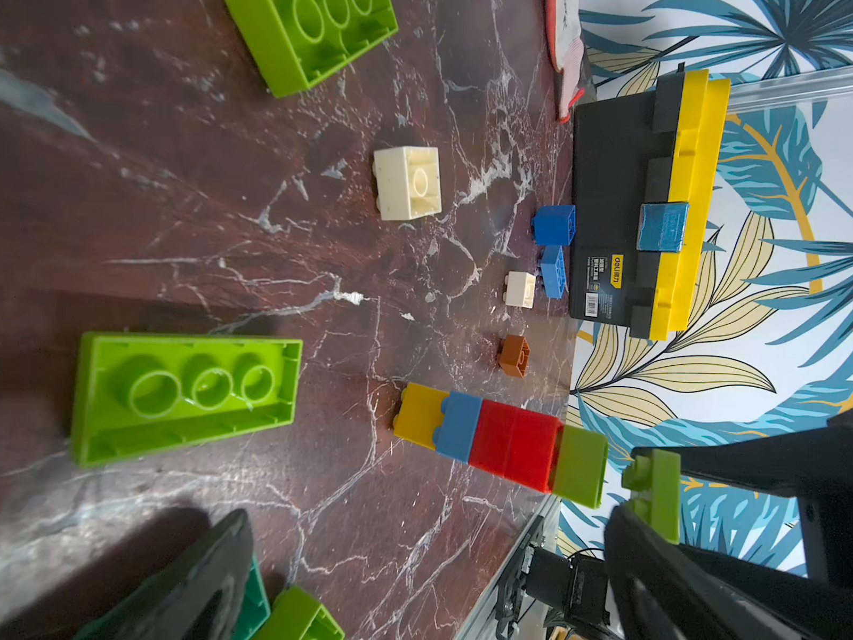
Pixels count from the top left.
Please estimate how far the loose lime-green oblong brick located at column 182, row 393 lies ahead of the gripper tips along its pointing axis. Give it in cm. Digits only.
2.8

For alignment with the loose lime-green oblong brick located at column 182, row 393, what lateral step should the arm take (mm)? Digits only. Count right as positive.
-77

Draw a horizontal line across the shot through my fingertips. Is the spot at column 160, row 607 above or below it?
below

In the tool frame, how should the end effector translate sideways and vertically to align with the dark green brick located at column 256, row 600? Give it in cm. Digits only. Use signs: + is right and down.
(-6.2, 5.5)

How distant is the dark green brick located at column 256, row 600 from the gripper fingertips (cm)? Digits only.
8.4

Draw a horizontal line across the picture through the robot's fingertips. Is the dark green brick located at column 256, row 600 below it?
yes

